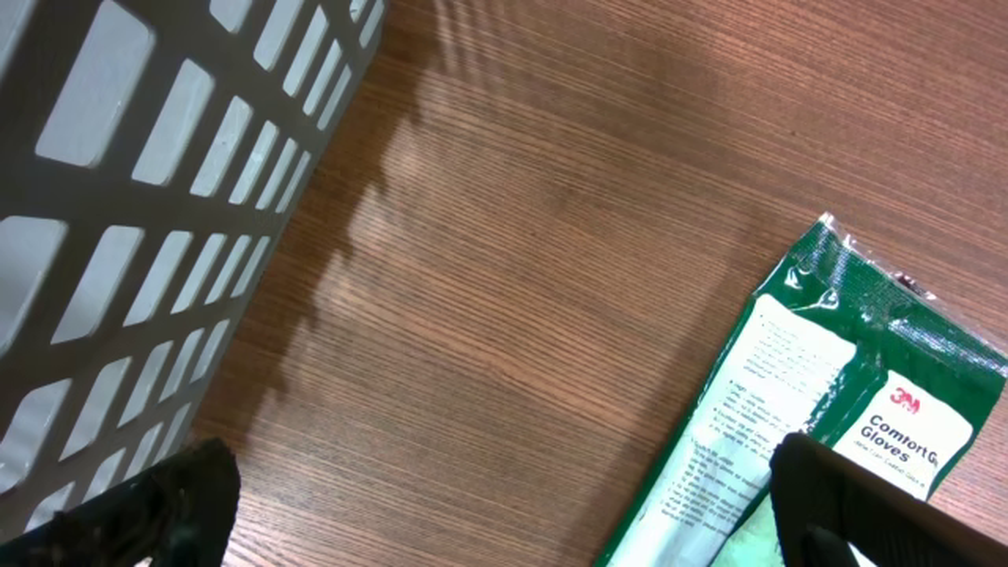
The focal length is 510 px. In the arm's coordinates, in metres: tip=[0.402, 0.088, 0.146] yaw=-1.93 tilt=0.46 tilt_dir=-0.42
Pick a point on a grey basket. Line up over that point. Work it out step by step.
Grey basket: pixel (142, 205)
Where the gripper would land: (494, 354)
Offset right in the image ≈ -0.078 m
Offset up in the image ≈ 0.050 m
Image right, in the arm's axes = (cos(yaw), sin(yaw)) = (cos(-1.93), sin(-1.93)) = (-0.352, -0.936)
Image up, in the arm's axes = (-sin(yaw), cos(yaw)) = (0.936, -0.352)
Move = offset right * image right + offset up * image up = -0.078 * (-0.352, -0.936) + 0.050 * (0.936, -0.352) = (0.074, 0.055) m
Target = tip + move = (0.402, 0.088) + (0.074, 0.055) = (0.476, 0.143) m
Distance to move = sqrt(0.074^2 + 0.055^2) = 0.092 m
Lined up before the move (within 0.02 m)? 0.092 >= 0.02, so no
